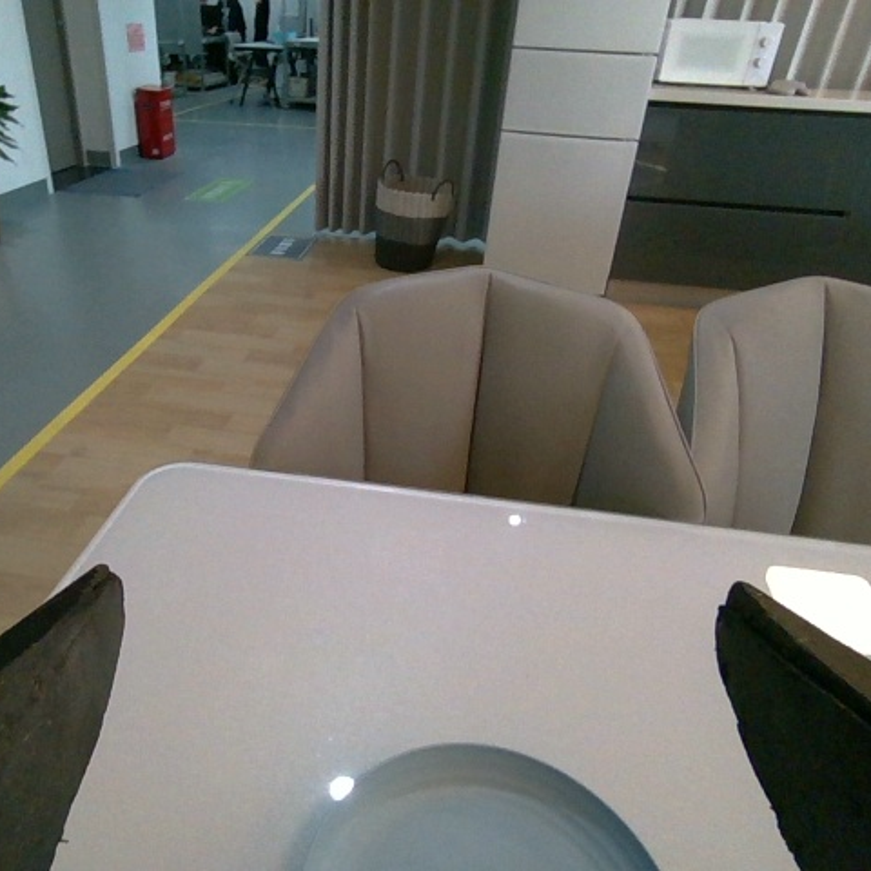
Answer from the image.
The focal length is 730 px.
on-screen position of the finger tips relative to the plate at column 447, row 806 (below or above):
above
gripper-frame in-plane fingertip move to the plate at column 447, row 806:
2.0 inches to the right; 13.2 inches down
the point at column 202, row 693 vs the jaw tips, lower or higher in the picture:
lower
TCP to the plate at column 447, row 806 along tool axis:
7.5 inches
